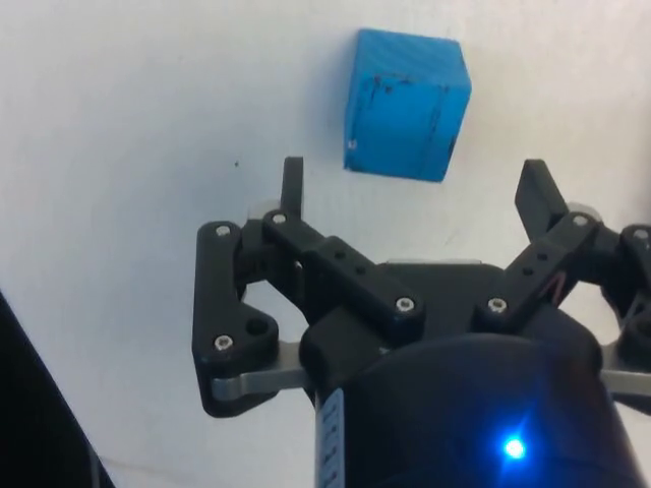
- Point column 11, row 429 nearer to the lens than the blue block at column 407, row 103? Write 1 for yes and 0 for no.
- 0
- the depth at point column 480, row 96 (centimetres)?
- 32.2 centimetres.
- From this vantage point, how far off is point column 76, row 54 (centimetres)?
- 31.3 centimetres.
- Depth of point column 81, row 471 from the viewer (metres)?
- 0.567 metres.
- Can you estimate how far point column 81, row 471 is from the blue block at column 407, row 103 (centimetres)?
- 48.3 centimetres.
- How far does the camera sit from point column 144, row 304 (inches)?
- 17.0 inches.
